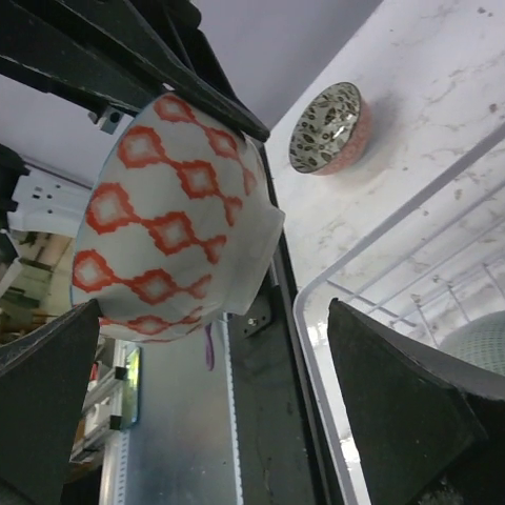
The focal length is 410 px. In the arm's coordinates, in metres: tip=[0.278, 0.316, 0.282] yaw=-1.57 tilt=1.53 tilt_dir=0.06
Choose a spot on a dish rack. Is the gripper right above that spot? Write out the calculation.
Dish rack: at (466, 251)
Where the gripper would land: (212, 310)
Gap right in the image ~ 0.003 m
Gap up in the image ~ 0.138 m
Image right, in the arm's axes = (cos(yaw), sin(yaw)) = (cos(-1.57), sin(-1.57)) = (0.001, -1.000)
Image up, in the arm's axes = (-sin(yaw), cos(yaw)) = (1.000, 0.001)
Move = gap right * image right + gap up * image up = 0.003 * (0.001, -1.000) + 0.138 * (1.000, 0.001) = (0.138, -0.003) m
Goal = tip + move = (0.278, 0.316) + (0.138, -0.003) = (0.416, 0.313) m
Distance to move = sqrt(0.138**2 + (-0.003)**2) = 0.138 m
Lined up (within 0.02 m)? 0.138 >= 0.02, so no
